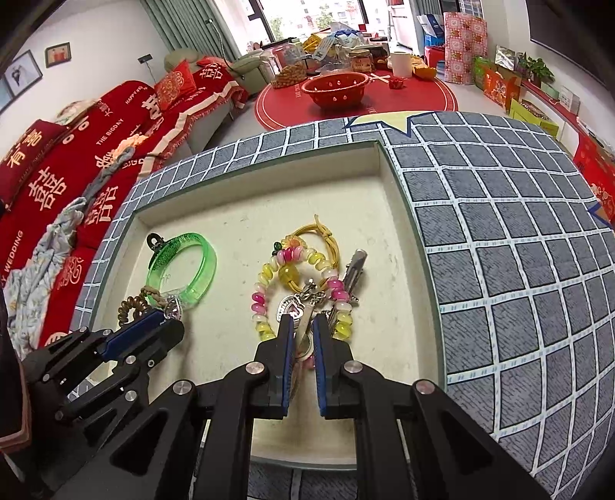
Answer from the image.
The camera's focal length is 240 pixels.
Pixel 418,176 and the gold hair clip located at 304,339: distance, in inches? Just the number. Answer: 6.5
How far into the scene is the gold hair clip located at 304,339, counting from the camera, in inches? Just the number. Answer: 5.1
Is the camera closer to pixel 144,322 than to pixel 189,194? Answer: yep
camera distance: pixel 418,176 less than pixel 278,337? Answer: nope
